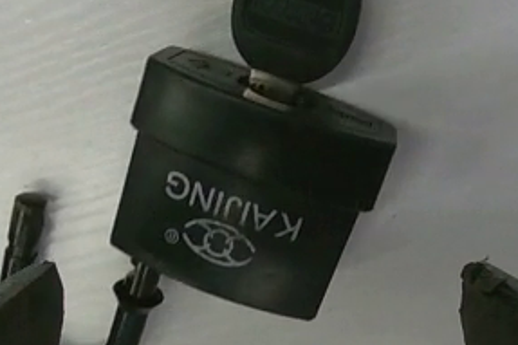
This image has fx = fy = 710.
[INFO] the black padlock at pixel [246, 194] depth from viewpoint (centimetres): 15.1
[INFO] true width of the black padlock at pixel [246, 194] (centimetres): 5.1
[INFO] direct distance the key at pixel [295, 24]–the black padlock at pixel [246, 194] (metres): 0.037
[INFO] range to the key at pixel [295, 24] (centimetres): 14.7
